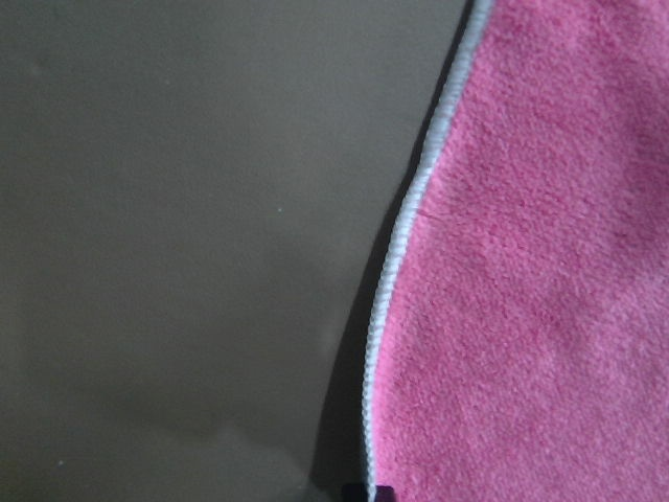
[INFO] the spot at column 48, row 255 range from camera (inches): 6.2
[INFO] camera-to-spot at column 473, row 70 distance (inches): 6.4
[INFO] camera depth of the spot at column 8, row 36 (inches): 6.0
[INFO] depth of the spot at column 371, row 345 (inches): 6.6
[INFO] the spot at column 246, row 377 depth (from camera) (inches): 6.6
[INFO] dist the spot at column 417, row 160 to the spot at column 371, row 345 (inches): 2.6
